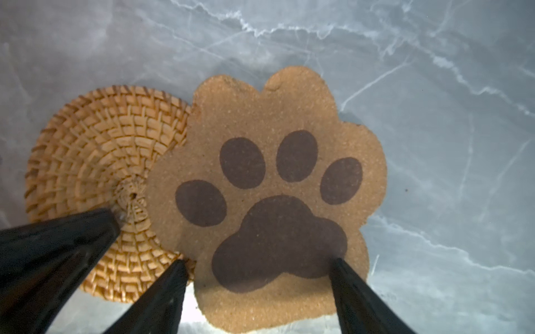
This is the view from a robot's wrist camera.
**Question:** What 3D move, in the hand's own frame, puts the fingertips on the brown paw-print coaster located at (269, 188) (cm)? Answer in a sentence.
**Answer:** Go 0.5 centimetres to the right, 3.5 centimetres up and 1.5 centimetres forward.

